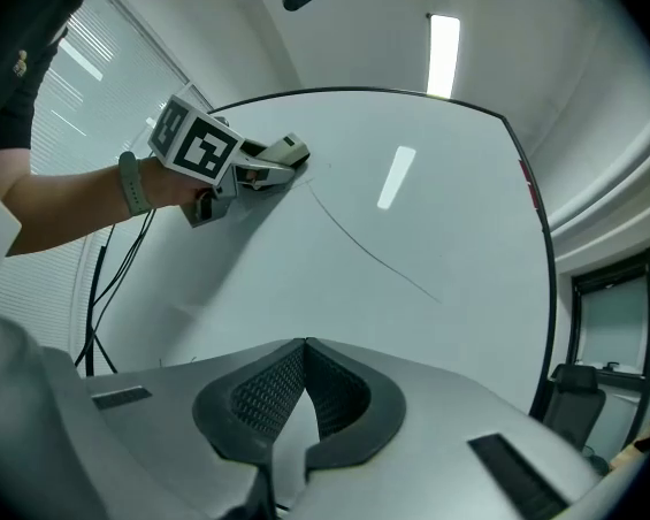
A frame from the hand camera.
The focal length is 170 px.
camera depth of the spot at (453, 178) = 9 inches
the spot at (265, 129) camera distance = 12 inches
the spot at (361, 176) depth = 10 inches
